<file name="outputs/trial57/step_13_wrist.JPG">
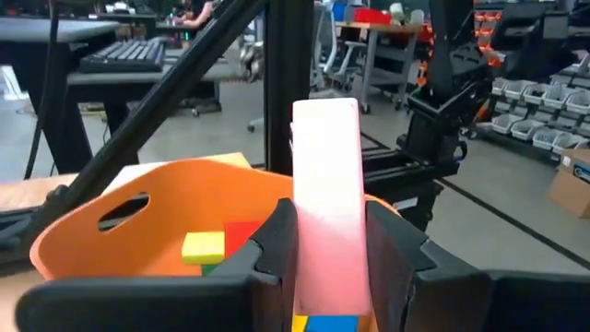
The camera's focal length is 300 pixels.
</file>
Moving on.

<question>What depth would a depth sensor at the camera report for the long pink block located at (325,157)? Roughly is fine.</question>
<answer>4 inches</answer>
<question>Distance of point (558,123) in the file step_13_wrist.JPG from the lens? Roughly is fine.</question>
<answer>99 inches</answer>
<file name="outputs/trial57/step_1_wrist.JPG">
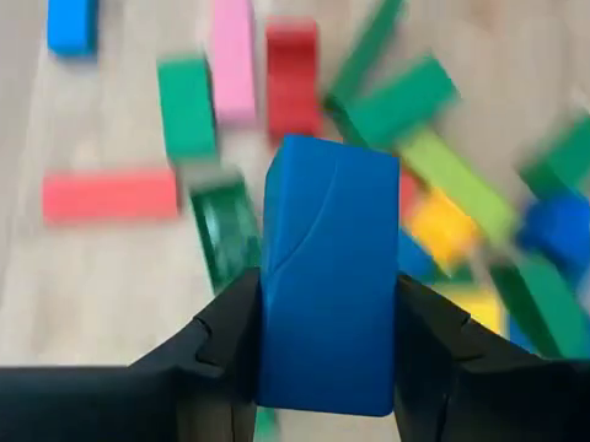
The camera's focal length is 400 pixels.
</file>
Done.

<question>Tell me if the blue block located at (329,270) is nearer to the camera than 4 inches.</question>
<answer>Yes</answer>
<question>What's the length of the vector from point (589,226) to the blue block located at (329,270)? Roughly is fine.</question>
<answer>8 inches</answer>
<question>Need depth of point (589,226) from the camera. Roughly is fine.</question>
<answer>9 inches</answer>
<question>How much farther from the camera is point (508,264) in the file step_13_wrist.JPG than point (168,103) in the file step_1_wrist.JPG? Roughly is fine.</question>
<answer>47 inches</answer>
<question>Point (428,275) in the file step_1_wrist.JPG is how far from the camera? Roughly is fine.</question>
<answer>9 inches</answer>
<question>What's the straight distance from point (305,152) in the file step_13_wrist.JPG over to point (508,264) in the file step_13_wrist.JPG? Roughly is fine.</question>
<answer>68 inches</answer>
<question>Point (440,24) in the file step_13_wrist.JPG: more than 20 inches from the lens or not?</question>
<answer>No</answer>
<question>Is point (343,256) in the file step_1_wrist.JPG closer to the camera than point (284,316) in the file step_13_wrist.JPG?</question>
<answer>No</answer>
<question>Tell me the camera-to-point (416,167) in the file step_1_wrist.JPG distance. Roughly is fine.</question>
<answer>9 inches</answer>
